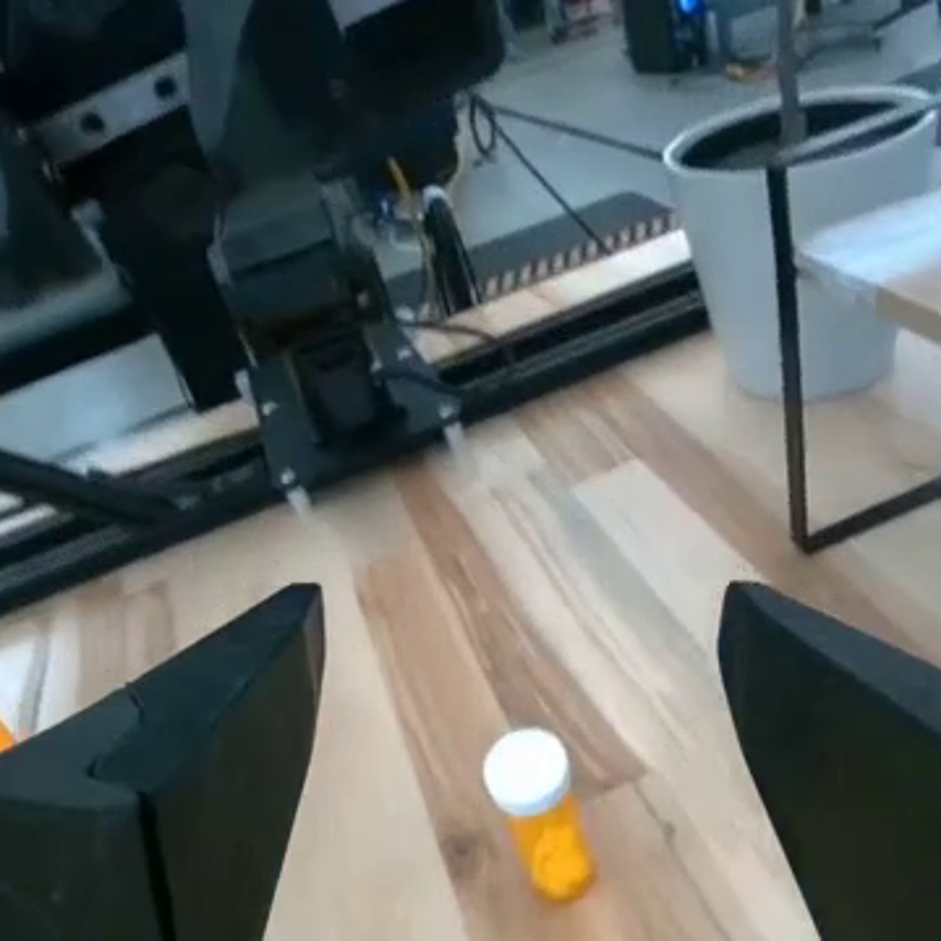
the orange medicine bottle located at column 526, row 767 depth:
26 centimetres
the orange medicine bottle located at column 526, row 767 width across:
2 centimetres
